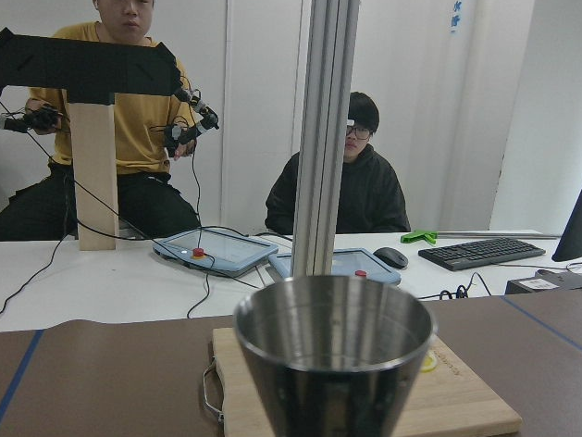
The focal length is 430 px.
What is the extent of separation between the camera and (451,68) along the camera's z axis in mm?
2524

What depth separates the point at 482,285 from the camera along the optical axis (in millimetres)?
1149

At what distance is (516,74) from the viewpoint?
2186 millimetres

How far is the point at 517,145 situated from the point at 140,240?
6.511 ft

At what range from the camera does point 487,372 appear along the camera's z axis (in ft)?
1.940

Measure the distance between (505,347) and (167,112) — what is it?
136.4 centimetres

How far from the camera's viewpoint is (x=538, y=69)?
7.188ft

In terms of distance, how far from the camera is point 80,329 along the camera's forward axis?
0.613 m

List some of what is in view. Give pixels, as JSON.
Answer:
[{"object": "cup", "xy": [333, 356]}]

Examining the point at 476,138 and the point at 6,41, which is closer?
the point at 6,41

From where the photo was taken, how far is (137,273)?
106.8 centimetres

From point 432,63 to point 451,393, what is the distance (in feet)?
8.486

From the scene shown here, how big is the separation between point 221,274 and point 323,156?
0.556 m

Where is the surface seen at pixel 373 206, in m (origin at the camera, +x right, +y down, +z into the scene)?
(0.341, -0.052, 1.784)

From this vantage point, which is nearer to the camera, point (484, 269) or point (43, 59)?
point (43, 59)

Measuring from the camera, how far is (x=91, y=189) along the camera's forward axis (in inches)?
45.32

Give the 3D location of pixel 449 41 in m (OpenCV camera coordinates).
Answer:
(0.940, -1.054, 2.556)
